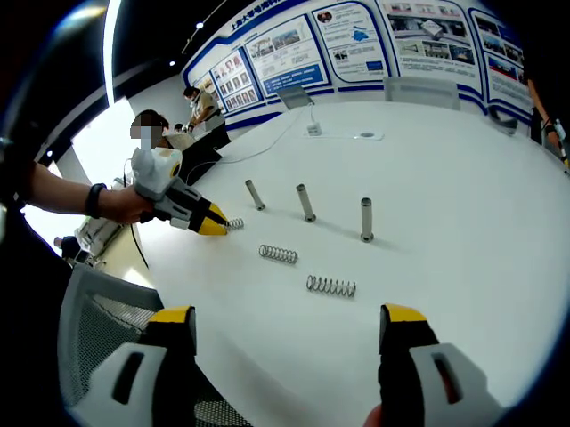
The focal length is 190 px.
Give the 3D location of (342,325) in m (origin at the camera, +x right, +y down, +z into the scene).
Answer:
(0.050, 0.099, 0.151)

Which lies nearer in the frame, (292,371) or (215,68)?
(292,371)

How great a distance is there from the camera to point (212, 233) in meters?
0.291

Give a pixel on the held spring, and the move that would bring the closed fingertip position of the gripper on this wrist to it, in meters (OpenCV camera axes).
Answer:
(236, 223), offset (-0.095, -0.056, 0.193)

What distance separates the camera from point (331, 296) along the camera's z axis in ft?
0.583

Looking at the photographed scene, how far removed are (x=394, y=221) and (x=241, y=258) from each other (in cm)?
21.6

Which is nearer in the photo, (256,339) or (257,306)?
(256,339)

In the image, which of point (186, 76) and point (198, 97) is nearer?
point (198, 97)

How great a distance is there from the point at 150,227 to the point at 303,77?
2439 mm

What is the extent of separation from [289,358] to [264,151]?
557 mm

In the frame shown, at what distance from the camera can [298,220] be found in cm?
28.1

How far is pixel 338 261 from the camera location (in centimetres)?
20.7

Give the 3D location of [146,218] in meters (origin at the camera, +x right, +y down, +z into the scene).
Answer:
(-0.242, -0.003, 0.252)

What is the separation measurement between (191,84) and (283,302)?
5032mm

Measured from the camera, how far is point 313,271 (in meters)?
0.207

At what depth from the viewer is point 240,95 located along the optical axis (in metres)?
2.713

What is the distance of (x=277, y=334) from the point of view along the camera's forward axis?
0.162 meters

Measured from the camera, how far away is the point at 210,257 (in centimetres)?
27.9
